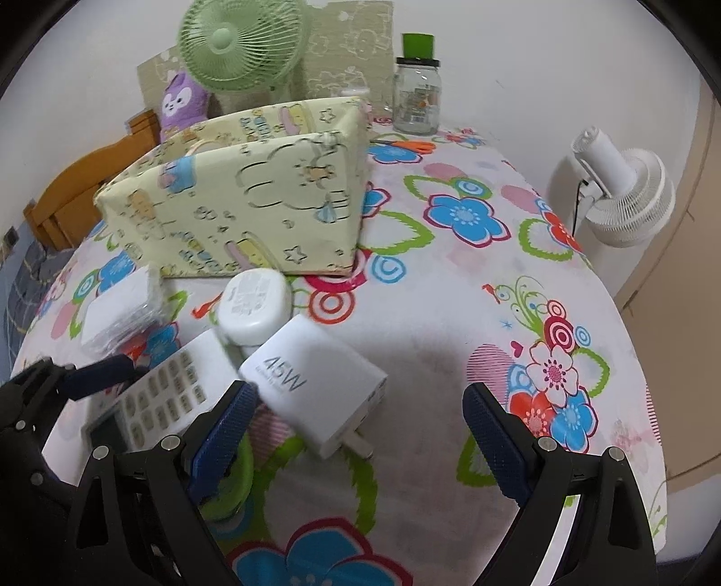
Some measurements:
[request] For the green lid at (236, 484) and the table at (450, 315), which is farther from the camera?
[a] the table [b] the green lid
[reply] [a] the table
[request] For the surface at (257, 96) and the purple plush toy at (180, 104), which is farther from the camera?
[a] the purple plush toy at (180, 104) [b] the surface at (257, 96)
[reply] [b] the surface at (257, 96)
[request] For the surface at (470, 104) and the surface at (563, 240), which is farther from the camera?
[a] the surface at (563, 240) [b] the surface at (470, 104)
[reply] [b] the surface at (470, 104)
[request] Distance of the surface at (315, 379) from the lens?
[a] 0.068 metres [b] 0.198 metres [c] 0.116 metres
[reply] [c] 0.116 metres
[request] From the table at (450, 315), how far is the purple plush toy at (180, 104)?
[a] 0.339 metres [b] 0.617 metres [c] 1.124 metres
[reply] [b] 0.617 metres
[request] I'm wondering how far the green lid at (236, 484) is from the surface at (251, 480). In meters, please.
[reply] 0.009 metres.
